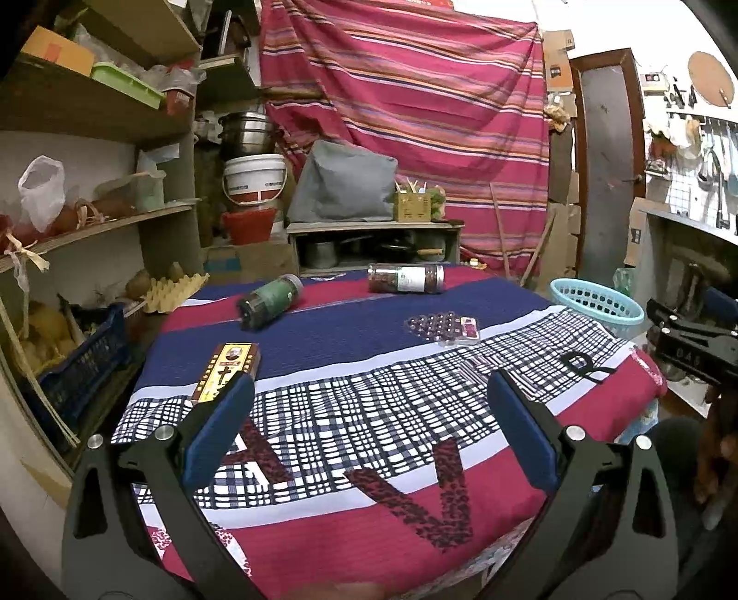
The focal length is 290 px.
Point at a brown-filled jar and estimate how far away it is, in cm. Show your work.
Position in the image: (385, 278)
Edges: (367, 278), (443, 278)
Apparent size = 443 - 367 = 76 px
Physical size: about 14.9 cm
Distance = focal length * physical size / apparent size = 290 * 14.9 / 76 = 56.9 cm
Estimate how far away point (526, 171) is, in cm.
162.7
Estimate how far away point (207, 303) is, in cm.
49.9
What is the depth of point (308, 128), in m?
1.298
